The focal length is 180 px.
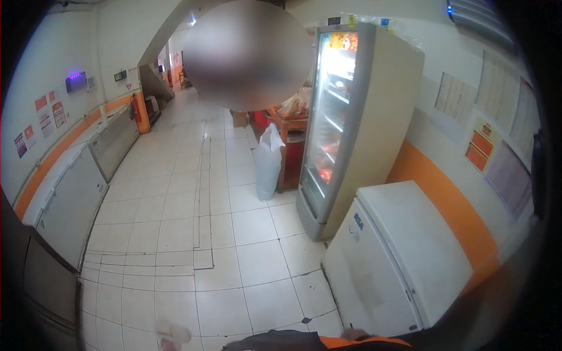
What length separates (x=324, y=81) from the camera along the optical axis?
42.70 inches

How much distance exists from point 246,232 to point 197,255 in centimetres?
50.2

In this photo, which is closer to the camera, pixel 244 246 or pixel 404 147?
pixel 404 147

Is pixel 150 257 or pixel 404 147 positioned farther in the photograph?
pixel 150 257

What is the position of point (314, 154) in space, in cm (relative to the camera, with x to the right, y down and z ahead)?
(38.0, -17.1, 148.0)

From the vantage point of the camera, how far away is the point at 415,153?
2.958ft

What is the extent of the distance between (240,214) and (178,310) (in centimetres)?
111.9

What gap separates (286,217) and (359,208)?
38.92 inches

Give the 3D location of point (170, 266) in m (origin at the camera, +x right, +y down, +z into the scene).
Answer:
(-0.853, 0.795, 1.230)

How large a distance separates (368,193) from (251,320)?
114.7 centimetres

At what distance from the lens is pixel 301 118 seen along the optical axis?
1.57 meters

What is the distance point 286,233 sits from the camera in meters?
1.59

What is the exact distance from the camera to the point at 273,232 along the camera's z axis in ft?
5.26

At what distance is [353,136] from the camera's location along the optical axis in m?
0.88

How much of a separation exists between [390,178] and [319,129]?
0.67 meters

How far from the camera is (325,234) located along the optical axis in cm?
145.0

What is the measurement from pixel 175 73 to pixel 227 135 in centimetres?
673.9

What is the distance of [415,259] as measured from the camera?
1.608 feet

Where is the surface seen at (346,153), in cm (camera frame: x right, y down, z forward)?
(43.5, -12.0, 95.2)

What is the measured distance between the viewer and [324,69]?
3.420 feet

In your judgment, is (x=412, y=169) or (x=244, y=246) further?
(x=244, y=246)
